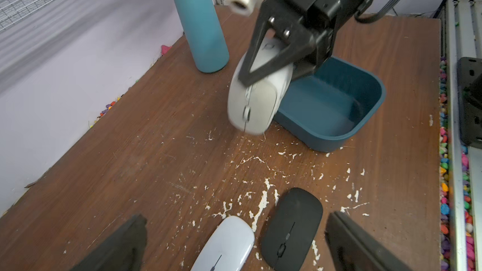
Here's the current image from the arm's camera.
(1) Is the white mouse near x=221, y=252 hovering to the left of the claw?
A: Yes
B: No
Solution: A
(2) Pick the one farther from the gripper's fingertips: the black mouse near x=292, y=232 or the pale grey mouse near x=252, y=106?
A: the black mouse
B: the pale grey mouse
Solution: A
(3) Given the white mouse near x=221, y=252, is the pale grey mouse near x=252, y=106 down or up from it in the picture?
A: up
B: down
Solution: A
